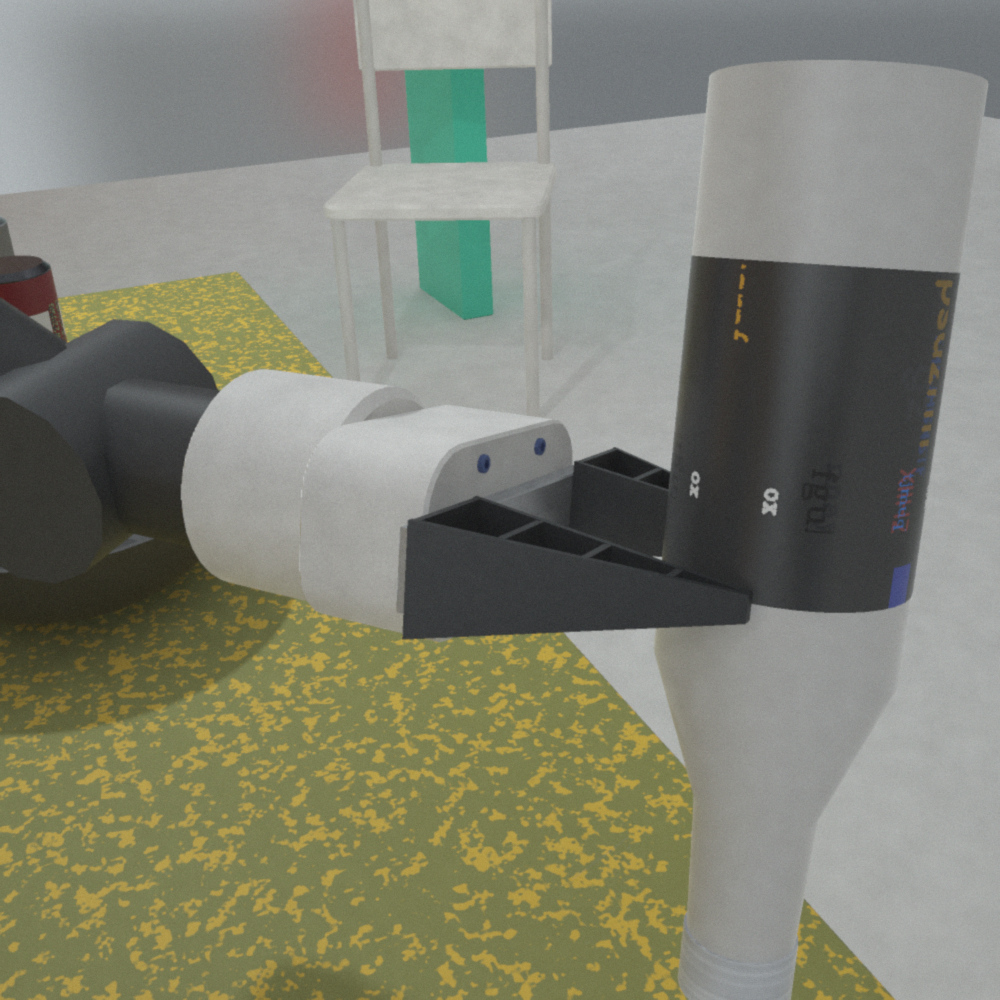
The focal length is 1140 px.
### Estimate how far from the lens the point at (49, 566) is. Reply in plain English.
It's roughly 36 cm from the lens.

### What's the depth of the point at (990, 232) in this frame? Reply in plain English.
Its depth is about 361 cm.

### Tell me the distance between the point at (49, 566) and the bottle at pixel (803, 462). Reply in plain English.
About 24 cm apart.

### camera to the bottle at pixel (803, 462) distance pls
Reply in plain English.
That's 25 cm.

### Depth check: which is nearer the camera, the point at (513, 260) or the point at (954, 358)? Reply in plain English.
Looks like the point at (954, 358).

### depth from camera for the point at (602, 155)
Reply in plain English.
It's 495 cm away.

